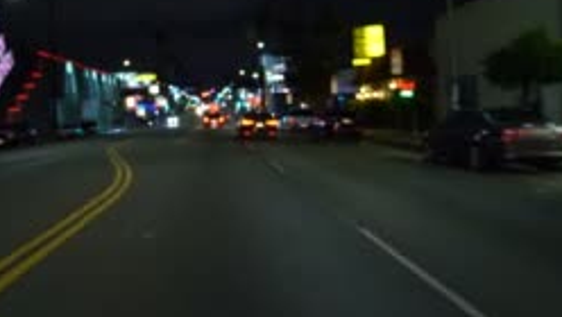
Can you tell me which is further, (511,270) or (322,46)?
(322,46)

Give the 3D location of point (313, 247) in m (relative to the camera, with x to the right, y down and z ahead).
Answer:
(0.38, 1.08, 9.31)

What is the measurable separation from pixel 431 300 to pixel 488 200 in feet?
24.1

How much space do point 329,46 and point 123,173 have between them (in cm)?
5535

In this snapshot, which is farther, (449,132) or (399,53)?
(399,53)

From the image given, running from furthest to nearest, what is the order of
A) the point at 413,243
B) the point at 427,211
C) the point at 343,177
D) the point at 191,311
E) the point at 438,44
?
the point at 438,44 > the point at 343,177 > the point at 427,211 > the point at 413,243 > the point at 191,311

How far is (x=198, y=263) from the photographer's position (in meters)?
8.33

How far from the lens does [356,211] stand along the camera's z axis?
12498 millimetres

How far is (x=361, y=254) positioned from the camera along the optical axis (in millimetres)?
8888

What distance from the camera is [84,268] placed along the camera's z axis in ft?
26.6

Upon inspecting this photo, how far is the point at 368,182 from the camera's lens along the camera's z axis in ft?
57.5

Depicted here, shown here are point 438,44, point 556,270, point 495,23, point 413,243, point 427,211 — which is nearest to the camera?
point 556,270

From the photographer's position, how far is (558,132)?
19085 millimetres

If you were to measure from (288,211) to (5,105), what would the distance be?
183 feet

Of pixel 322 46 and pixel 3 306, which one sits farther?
pixel 322 46

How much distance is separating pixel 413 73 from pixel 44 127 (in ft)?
121

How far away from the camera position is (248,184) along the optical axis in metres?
17.2

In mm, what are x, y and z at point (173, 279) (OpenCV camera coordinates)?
(-1086, 1211, 7580)

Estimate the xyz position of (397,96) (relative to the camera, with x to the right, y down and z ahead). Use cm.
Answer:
(676, -367, 4502)

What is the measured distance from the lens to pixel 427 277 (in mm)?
7697

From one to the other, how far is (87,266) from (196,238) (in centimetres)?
199

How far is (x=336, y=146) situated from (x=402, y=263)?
27005 mm

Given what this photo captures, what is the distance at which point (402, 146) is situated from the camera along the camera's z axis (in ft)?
110
